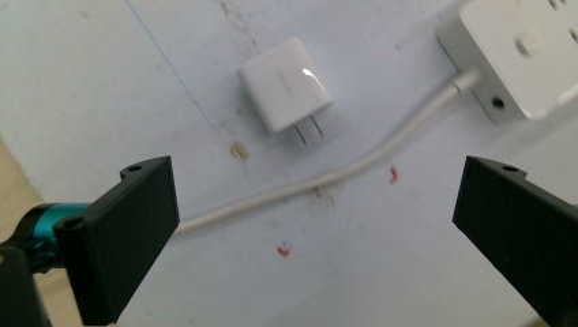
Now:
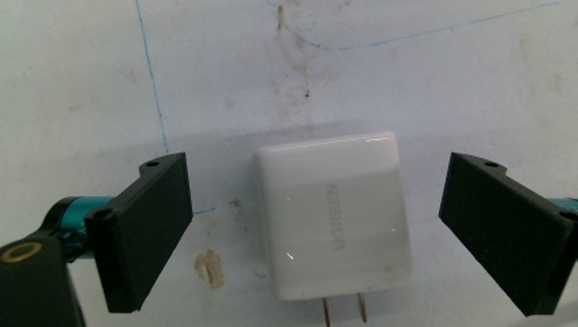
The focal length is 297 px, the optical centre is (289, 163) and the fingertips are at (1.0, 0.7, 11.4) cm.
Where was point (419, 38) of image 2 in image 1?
out of view
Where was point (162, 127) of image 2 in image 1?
[186, 88]
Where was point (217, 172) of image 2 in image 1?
[223, 99]
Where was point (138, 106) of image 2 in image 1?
[168, 82]
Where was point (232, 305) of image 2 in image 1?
[258, 165]
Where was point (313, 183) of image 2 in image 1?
[270, 73]
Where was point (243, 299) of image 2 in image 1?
[263, 159]
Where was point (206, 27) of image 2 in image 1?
[188, 28]
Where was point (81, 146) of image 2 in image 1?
[147, 115]
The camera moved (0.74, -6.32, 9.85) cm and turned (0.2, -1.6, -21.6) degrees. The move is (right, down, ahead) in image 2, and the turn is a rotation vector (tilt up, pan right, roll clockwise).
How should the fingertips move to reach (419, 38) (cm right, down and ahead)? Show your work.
Match in image 1: out of view, so can't triangulate
Depth by eye ≈ 11.9 cm
Right of the camera = (x - centre x) · depth / focal length = (419 - 289) · 11.9 / 297 = 5.2 cm
Down from the camera = (y - centre y) · depth / focal length = (38 - 163) · 11.9 / 297 = -5.0 cm
Offset = (right, down, depth) - fingertips = (5.2, -5.0, 11.9) - (1.0, 0.7, 11.4) = (4.2, -5.7, 0.5) cm
Between the fingers? no
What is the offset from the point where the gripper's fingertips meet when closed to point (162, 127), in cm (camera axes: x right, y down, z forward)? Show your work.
Match in image 1: (186, 88)
Lens distortion: small
Corrected for the turn = (186, 88) rotated by (-0.2, 1.6, 21.6) degrees = (229, 59)
Parallax in y = 59 - 127 = -68 px
Pixels from centre = 59 - 163 = -104 px
Depth = (focal length · move down - pixels from centre · move ahead) / parallax = (297 · (-6.32) - (-104) · 9.85) / (-68) = (-1877.04 - (-1024.4)) / (-68) = -852.64 / (-68) = 12.5 cm
Right of the camera = (x - centre x) · depth / focal length = (162 - 289) · 12.5 / 297 = -5.3 cm
Down from the camera = (y - centre y) · depth / focal length = (127 - 163) · 12.5 / 297 = -1.5 cm
Offset = (right, down, depth) - fingertips = (-5.3, -1.5, 12.5) - (1.0, 0.7, 11.4) = (-6.3, -2.2, 1.1) cm
Between the fingers? no
